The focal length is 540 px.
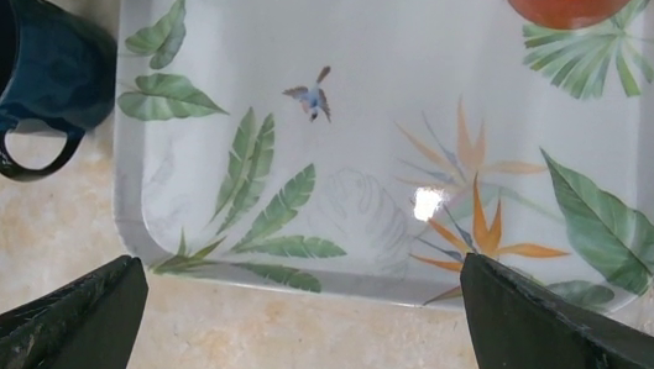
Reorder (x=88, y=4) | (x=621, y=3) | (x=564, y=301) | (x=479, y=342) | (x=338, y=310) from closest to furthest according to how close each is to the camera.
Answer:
1. (x=564, y=301)
2. (x=479, y=342)
3. (x=621, y=3)
4. (x=338, y=310)
5. (x=88, y=4)

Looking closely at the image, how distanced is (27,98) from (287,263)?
0.176m

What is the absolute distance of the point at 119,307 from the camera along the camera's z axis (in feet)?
0.415

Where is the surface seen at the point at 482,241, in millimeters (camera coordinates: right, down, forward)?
(79, 29, 273)

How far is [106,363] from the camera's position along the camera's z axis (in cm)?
11.8

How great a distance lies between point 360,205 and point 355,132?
0.132 feet

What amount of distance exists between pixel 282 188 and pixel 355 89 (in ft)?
0.231

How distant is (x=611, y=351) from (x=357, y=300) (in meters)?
0.222

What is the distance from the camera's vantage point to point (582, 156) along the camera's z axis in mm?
258

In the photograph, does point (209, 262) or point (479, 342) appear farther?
point (209, 262)

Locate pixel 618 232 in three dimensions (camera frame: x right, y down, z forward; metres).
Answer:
(0.137, 0.023, 0.252)

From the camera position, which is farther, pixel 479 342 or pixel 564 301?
pixel 479 342

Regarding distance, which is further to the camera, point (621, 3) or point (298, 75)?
point (298, 75)

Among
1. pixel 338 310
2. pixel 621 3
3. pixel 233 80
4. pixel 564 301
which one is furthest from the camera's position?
pixel 233 80

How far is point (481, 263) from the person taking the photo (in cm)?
13.7

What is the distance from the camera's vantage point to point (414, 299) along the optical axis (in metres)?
0.272

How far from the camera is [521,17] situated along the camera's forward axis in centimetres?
26.9

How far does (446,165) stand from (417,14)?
0.272 feet

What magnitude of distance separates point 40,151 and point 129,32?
0.394 feet

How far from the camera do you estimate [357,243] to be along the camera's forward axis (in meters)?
0.296

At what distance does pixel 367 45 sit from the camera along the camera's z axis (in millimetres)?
296

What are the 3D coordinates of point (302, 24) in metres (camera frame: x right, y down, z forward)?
(-0.014, -0.093, 0.310)

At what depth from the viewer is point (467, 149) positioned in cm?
27.7
